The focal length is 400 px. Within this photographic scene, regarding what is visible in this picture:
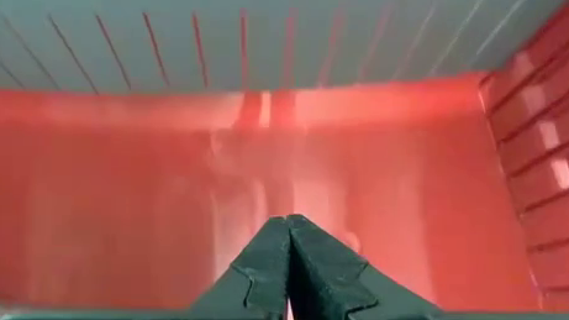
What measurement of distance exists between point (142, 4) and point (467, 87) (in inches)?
11.67

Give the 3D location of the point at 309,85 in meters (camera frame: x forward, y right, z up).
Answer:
(0.355, 0.021, 0.065)

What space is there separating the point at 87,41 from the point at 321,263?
0.907ft

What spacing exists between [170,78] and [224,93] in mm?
51

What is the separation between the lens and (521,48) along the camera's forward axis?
0.330 meters

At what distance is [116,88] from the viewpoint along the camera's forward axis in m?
0.341

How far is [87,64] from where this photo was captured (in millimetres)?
308

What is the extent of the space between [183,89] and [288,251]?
29.3cm

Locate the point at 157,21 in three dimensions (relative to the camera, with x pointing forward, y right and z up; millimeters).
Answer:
(268, -87, 95)

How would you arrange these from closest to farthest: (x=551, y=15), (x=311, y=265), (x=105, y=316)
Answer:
(x=105, y=316), (x=311, y=265), (x=551, y=15)

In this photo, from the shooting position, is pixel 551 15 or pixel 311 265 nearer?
pixel 311 265

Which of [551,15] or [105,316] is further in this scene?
[551,15]

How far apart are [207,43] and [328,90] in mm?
130

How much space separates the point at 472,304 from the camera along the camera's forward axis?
1.043ft

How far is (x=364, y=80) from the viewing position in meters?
0.354

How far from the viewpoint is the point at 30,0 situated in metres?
0.242

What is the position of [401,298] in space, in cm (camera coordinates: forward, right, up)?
(6.3, 1.8, -2.1)

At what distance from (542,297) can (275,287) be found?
339 mm

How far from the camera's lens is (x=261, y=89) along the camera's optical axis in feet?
1.164

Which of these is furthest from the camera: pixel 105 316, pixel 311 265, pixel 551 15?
pixel 551 15

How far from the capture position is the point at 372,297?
6.3 cm

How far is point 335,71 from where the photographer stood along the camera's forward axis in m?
0.336
